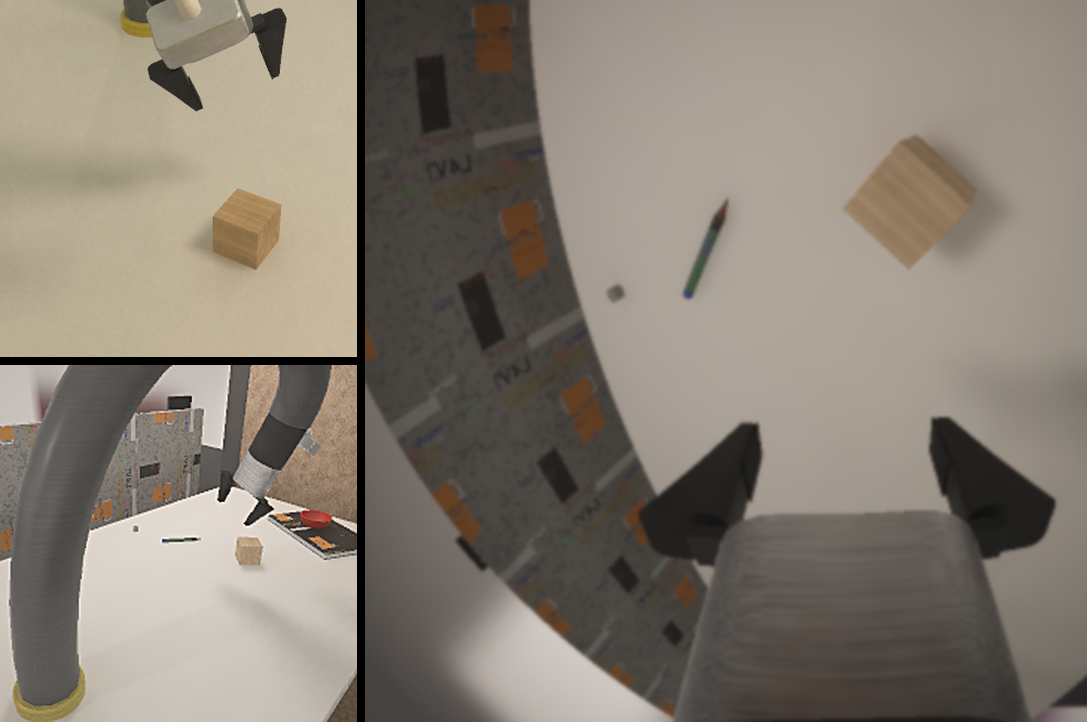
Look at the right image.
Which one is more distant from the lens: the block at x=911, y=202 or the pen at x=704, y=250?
the pen

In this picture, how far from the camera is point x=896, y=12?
17.4 centimeters

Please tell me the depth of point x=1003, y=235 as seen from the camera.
20.9 centimeters

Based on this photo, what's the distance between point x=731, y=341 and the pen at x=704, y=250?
8.4 centimeters

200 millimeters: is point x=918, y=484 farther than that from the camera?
yep

